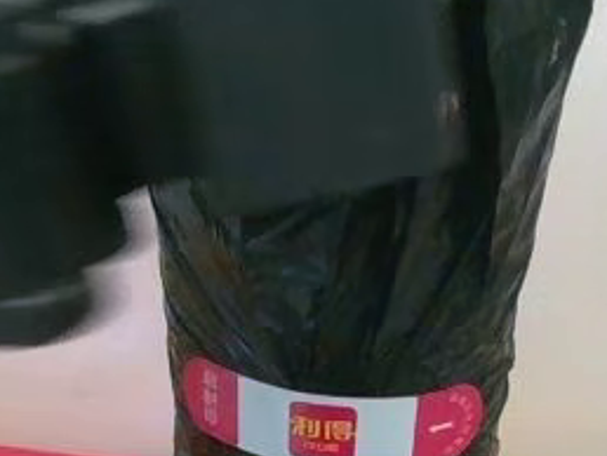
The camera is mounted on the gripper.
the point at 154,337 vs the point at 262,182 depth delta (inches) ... 14.4
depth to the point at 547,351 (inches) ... 16.3
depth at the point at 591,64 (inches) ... 14.5
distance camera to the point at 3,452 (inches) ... 14.3
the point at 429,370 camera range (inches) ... 4.2
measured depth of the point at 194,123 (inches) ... 3.0
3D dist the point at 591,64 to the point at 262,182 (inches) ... 12.6
